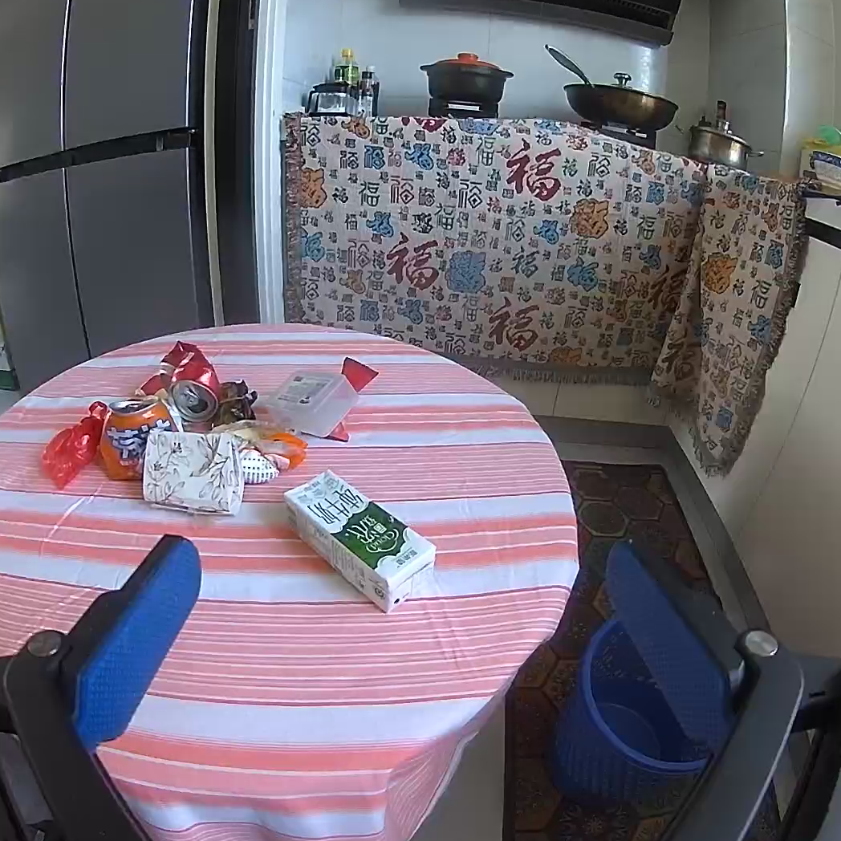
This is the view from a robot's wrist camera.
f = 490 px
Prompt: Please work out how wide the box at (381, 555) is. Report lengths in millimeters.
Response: 56 millimeters

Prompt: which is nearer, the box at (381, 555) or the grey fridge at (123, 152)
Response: The box

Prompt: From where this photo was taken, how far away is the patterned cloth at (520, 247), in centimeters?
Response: 102.6 centimeters

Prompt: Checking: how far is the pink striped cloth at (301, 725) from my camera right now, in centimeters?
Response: 23.6 centimeters

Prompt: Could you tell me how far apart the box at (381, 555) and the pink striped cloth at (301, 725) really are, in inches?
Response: 5.0 inches

